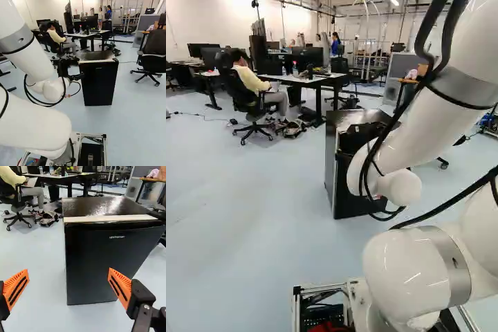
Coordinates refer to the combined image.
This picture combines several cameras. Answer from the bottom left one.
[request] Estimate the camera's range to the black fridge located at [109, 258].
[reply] 57 centimetres
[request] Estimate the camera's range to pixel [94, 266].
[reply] 60 centimetres
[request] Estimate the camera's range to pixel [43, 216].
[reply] 197 centimetres
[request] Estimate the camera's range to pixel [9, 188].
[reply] 139 centimetres
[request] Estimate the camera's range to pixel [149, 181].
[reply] 273 centimetres
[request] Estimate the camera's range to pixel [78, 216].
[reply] 47 centimetres
